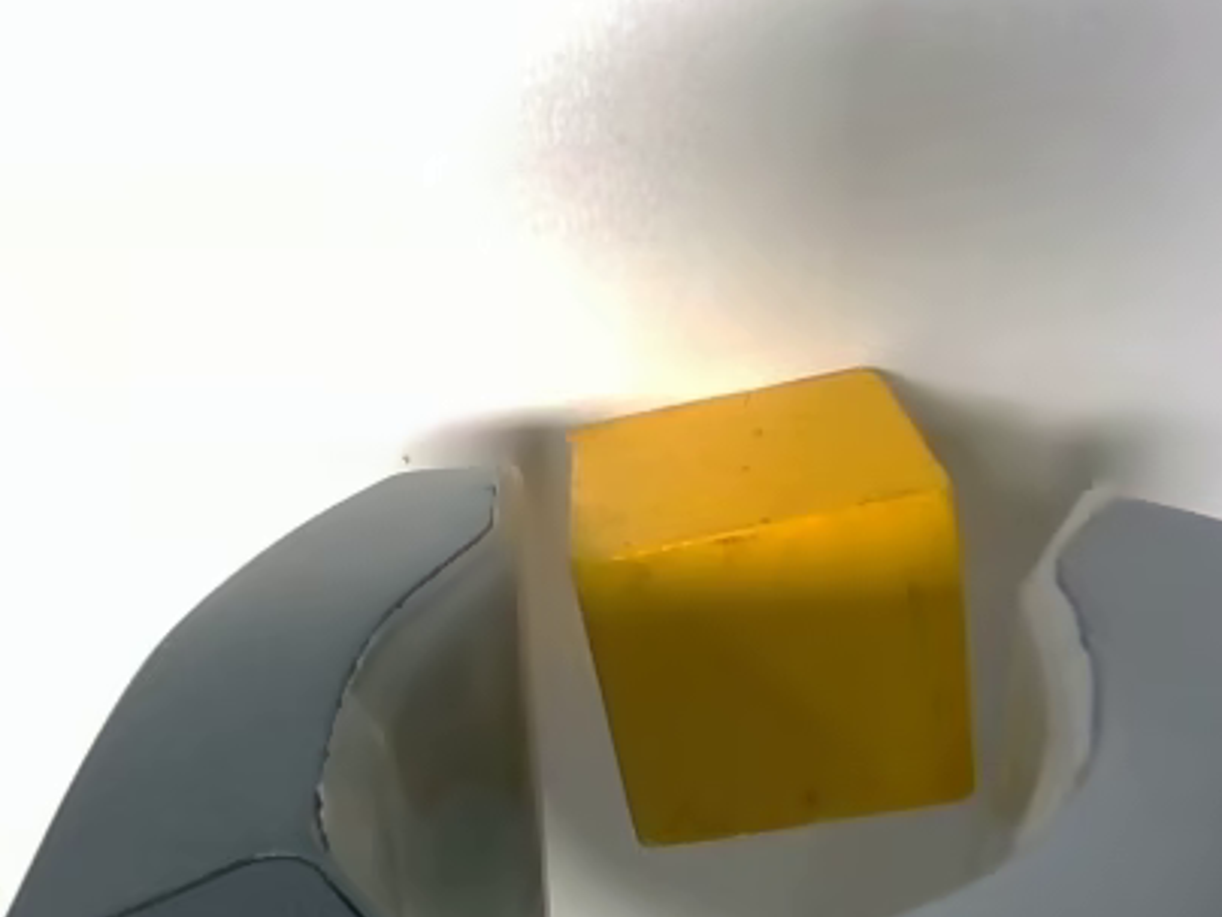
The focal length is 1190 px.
What's the distance from my viewpoint to the yellow cube near 763,534? I need it in inches. Number only. Answer: 5
Width of the yellow cube near 763,534 greater than 0.7 inches? Answer: yes
Looking at this picture, how long is the yellow cube near 763,534? I need it in inches. Number only. Answer: 2
